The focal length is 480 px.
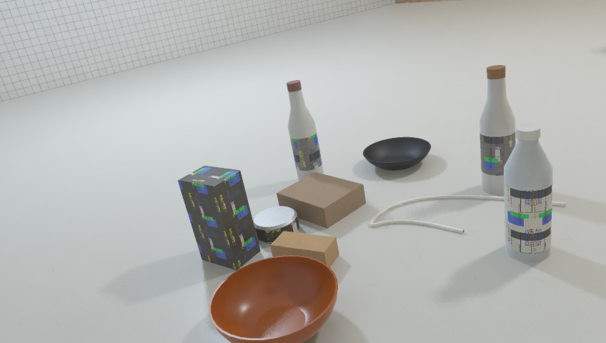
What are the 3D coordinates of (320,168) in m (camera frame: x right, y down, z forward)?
(0.039, -0.007, 1.060)

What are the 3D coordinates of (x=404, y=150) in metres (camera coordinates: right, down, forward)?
(0.240, -0.050, 1.129)

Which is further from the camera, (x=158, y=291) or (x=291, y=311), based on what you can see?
(x=158, y=291)

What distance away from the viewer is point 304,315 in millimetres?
666

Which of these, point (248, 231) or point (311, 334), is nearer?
point (311, 334)

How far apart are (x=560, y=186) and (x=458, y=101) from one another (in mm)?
605

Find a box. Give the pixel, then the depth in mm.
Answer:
(306,246), 770 mm

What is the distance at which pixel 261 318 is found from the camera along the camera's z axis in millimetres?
677

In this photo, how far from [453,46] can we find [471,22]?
650 mm

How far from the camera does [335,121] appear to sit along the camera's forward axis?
4.808ft

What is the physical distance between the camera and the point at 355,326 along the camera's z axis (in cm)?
63.5

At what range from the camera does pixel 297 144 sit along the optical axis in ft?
3.371

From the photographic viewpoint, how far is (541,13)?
2.573 meters

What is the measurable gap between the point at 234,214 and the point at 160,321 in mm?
196

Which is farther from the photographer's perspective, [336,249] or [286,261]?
[336,249]

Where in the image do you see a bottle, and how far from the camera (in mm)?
[528,198], 652 mm

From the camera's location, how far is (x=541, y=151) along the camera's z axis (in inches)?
25.24

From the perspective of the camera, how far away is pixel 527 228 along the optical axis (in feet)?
2.198

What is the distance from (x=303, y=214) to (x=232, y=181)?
19.6 centimetres

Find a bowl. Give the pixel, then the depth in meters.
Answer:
[274, 301], 0.704 meters
